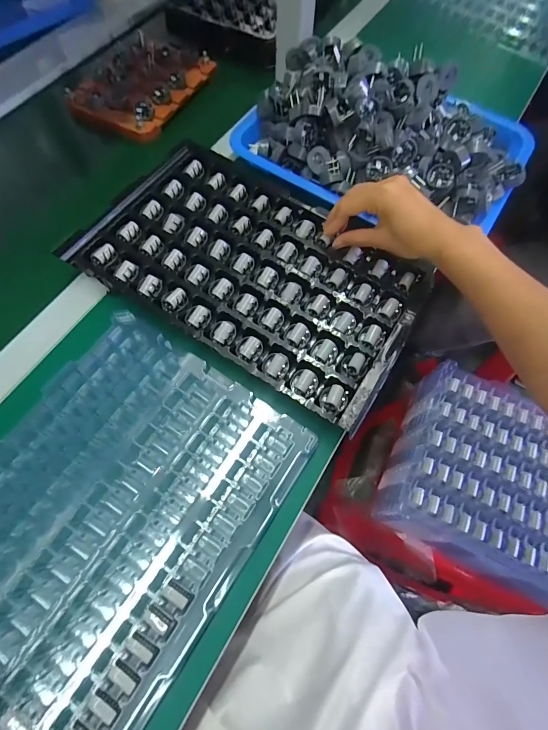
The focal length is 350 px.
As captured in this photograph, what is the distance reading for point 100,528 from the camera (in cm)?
28.9

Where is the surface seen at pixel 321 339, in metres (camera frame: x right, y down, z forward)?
(0.048, -0.026, 0.355)

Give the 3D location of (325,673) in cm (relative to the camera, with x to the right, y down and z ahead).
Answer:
(5.3, 32.3, 36.9)

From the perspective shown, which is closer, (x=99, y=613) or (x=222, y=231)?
(x=99, y=613)

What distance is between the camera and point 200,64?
1.771 feet

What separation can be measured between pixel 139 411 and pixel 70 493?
0.285ft

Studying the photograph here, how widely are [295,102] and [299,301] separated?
0.245m

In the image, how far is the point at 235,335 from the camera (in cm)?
35.9

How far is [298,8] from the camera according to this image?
0.443m

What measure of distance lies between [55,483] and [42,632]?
0.350 feet

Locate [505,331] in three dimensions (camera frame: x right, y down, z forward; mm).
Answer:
(198, -29, 302)

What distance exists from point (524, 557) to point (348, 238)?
430 millimetres

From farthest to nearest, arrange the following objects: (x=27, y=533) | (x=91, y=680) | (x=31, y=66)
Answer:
(x=31, y=66), (x=27, y=533), (x=91, y=680)

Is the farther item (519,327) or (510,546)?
(510,546)

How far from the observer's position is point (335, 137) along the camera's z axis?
40.9 cm

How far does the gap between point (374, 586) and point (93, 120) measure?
29.10 inches

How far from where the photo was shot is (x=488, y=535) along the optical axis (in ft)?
1.429

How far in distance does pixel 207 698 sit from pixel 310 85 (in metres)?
0.698

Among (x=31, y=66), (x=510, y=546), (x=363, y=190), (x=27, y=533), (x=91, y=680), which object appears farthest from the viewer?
(x=31, y=66)

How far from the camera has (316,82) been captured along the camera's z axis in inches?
15.87

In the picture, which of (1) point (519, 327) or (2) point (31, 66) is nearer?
(1) point (519, 327)

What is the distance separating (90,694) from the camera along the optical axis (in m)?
0.251

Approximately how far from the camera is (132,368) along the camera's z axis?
343 millimetres
